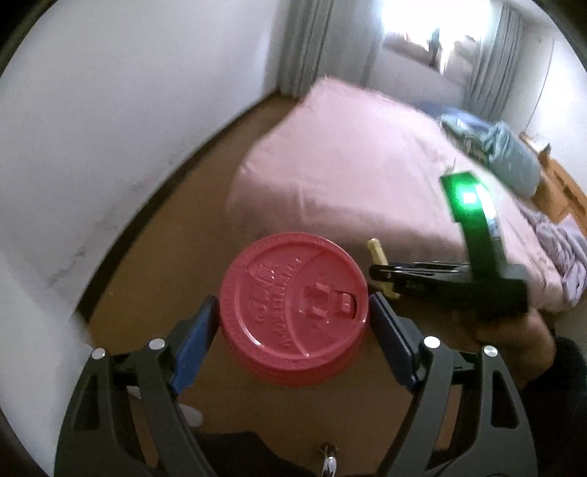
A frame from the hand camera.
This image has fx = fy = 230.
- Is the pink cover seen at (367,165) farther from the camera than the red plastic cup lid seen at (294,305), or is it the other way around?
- The pink cover
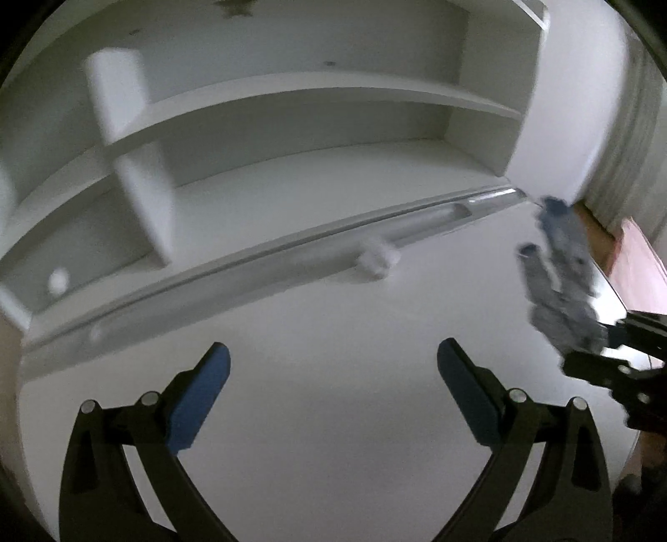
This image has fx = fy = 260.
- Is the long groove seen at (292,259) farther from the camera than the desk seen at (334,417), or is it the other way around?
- The long groove
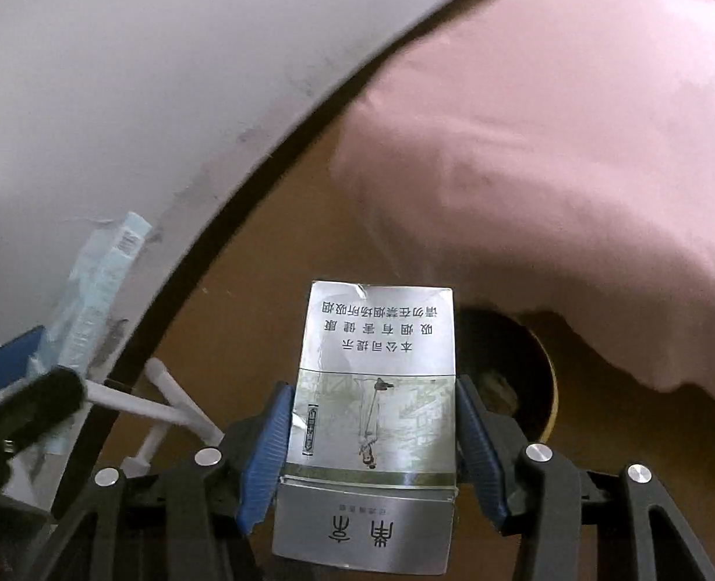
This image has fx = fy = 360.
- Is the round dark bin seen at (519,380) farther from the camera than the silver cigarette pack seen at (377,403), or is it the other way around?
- The round dark bin
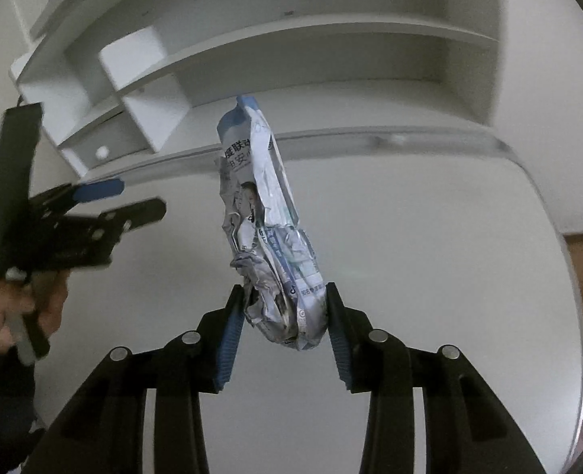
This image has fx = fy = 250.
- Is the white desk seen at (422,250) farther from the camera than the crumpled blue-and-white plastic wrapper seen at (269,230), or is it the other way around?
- The white desk
